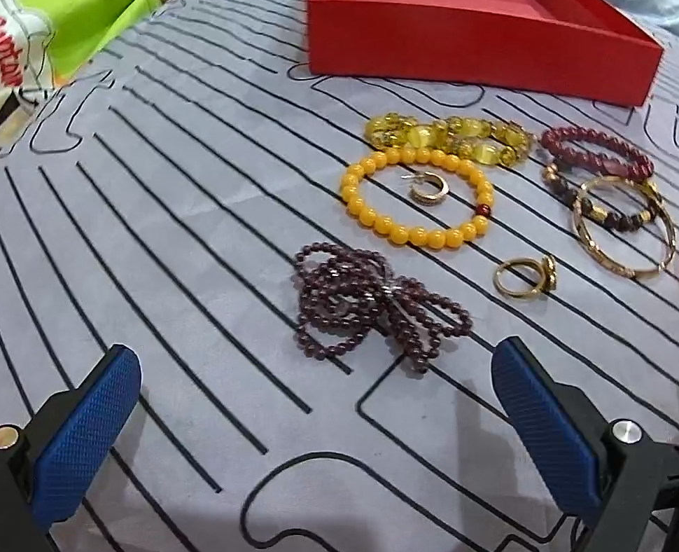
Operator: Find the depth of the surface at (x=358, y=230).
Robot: 16.9 centimetres
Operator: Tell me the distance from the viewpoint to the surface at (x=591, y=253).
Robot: 16.4 centimetres
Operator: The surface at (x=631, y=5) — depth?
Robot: 45.0 centimetres
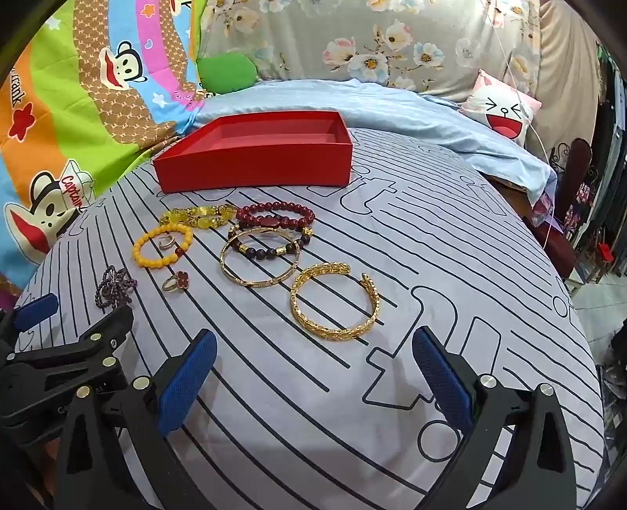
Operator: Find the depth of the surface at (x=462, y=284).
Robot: 16.4 centimetres
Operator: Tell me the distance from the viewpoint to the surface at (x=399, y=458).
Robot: 8.6 centimetres
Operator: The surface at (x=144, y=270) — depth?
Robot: 17.3 centimetres
